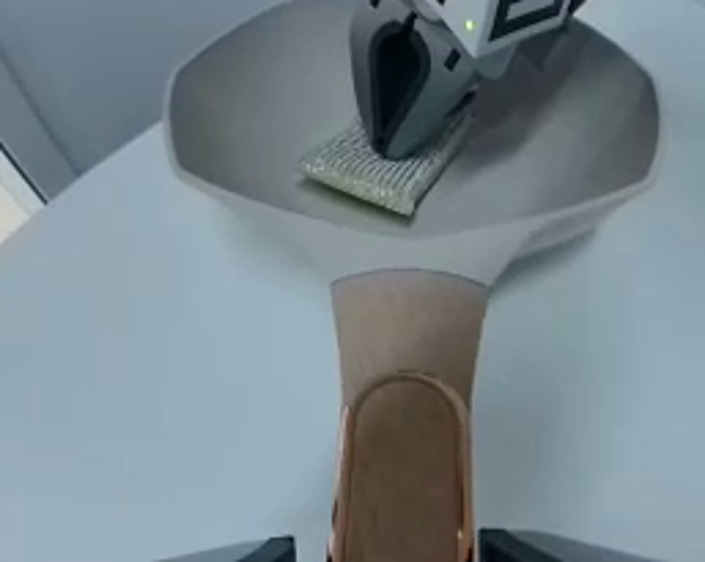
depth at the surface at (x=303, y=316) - 246 mm
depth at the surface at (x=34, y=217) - 348 mm
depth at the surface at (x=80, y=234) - 319 mm
